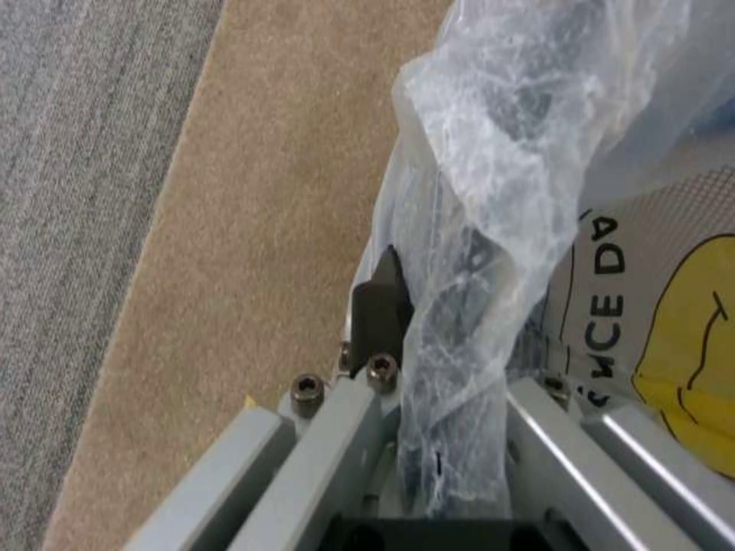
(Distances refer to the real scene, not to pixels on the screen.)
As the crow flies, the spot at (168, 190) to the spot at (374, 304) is 0.373m.
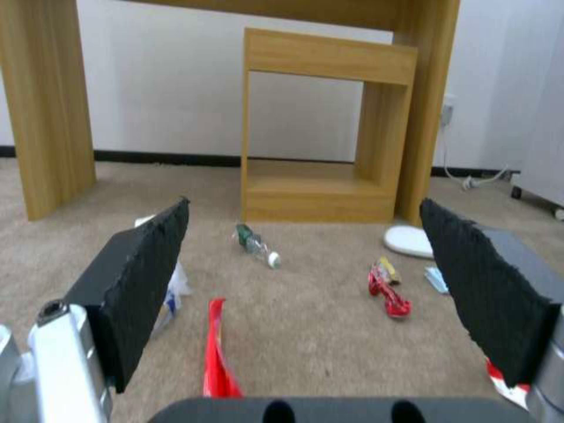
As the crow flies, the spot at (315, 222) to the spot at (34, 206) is 0.946m.
